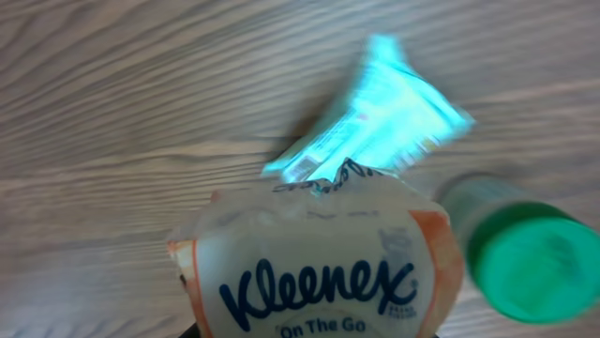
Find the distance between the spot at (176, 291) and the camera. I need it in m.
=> about 0.293m
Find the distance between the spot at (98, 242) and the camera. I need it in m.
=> about 0.285m
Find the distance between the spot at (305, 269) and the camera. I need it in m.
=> about 0.057m
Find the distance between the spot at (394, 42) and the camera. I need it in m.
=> about 0.217m
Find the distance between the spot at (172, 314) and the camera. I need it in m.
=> about 0.301m
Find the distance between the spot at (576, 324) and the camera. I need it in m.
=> about 0.263m
